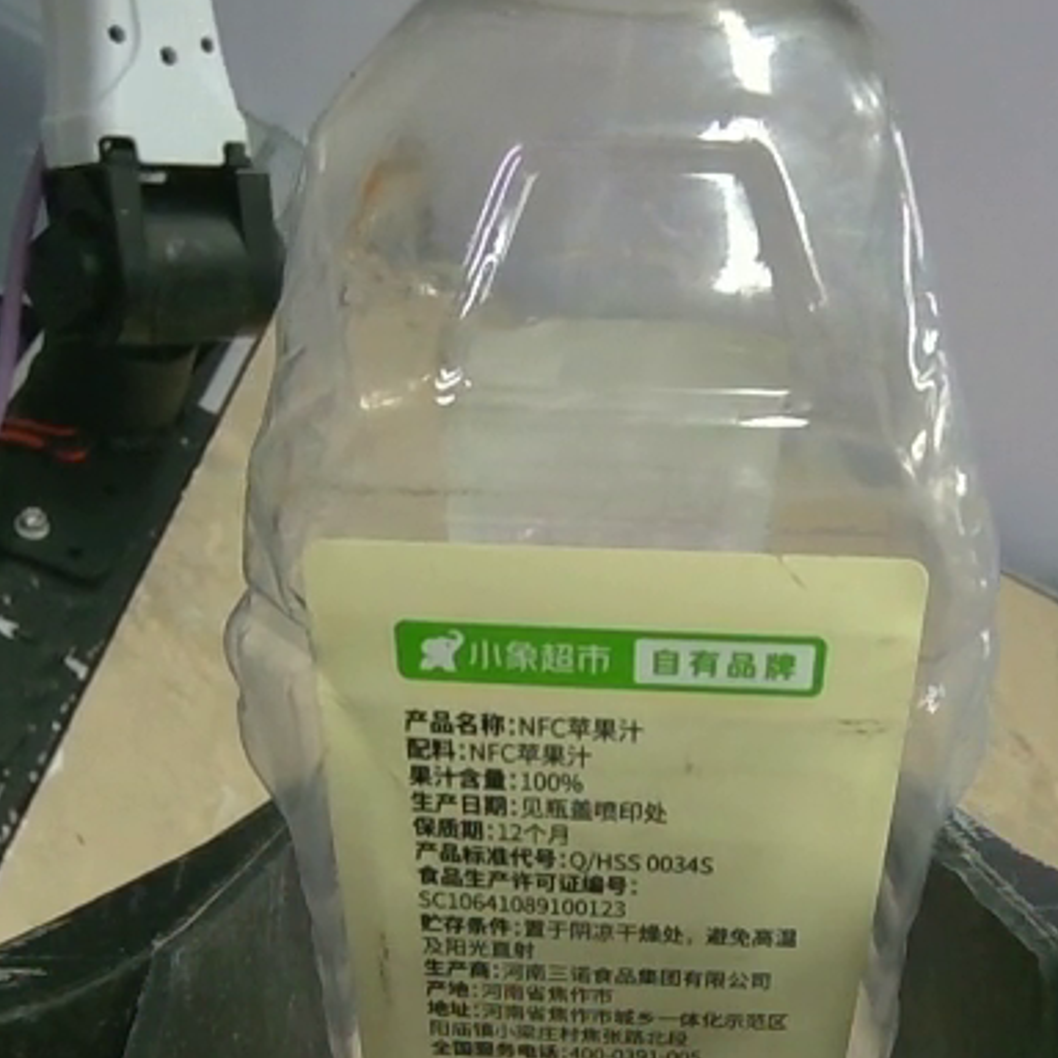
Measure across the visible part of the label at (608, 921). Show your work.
Real size ≈ 4.8 cm
Edges: (348, 921), (872, 921)
Size in pixels = 872 - 348 = 524 px
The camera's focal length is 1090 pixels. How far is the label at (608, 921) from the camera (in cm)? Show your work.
Depth = focal length * real size / size in pixels = 1090 * 4.8 / 524 = 10.0 cm
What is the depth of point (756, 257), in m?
0.097
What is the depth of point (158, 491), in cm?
50.9
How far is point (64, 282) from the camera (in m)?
0.412
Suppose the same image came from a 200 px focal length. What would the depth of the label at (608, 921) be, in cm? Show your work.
Depth = focal length * real size / size in pixels = 200 * 4.8 / 524 = 1.8 cm
